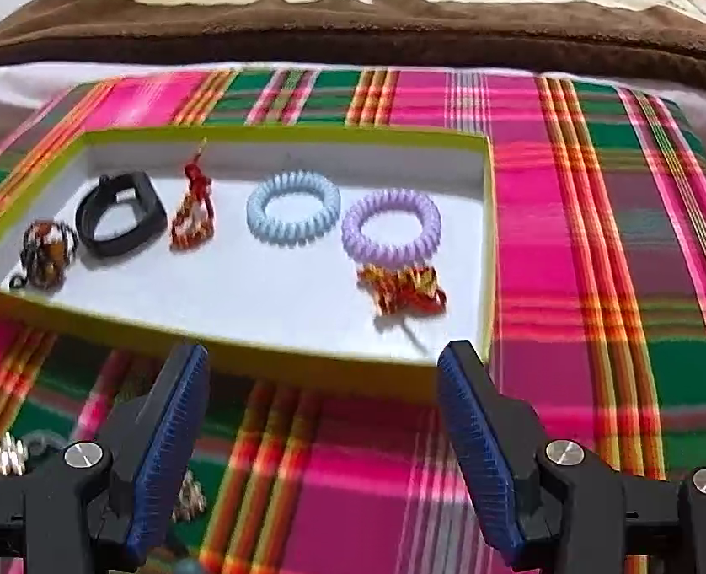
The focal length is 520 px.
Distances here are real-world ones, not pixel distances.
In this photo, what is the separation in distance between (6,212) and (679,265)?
384 millimetres

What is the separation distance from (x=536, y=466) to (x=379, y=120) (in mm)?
304

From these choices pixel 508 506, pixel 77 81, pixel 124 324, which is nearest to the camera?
pixel 508 506

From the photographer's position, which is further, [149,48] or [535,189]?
[149,48]

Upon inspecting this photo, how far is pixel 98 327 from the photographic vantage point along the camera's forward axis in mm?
210

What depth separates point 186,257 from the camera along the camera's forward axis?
26.7 centimetres

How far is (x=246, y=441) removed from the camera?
19.7 centimetres

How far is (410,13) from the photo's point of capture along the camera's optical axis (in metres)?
0.594

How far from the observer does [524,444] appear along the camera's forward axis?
0.083 m

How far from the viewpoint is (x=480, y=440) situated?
8.9cm

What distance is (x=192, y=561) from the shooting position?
0.155 m

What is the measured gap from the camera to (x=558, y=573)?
2.27 inches

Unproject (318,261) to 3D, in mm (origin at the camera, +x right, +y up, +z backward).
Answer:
(-17, 12, -258)

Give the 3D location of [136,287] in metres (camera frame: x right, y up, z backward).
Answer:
(-0.112, -0.002, -0.254)

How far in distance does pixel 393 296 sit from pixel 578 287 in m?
0.090

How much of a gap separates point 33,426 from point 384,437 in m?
0.157

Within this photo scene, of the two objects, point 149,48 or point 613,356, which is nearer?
point 613,356

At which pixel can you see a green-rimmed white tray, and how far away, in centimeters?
(239, 357), 19.8 centimeters
